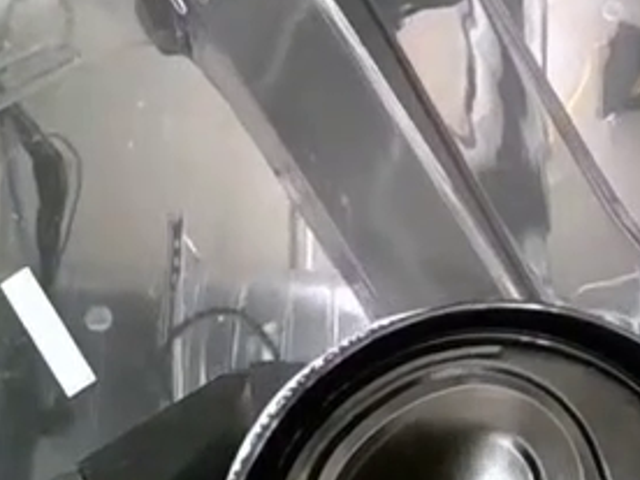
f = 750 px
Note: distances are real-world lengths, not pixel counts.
Between pixel (12, 5) and pixel (543, 249), the distance is 188 millimetres.
Between pixel (457, 383) and pixel (548, 471), the distance is 14 millimetres.
Between pixel (28, 244) and pixel (360, 311), the distance is 103 millimetres.
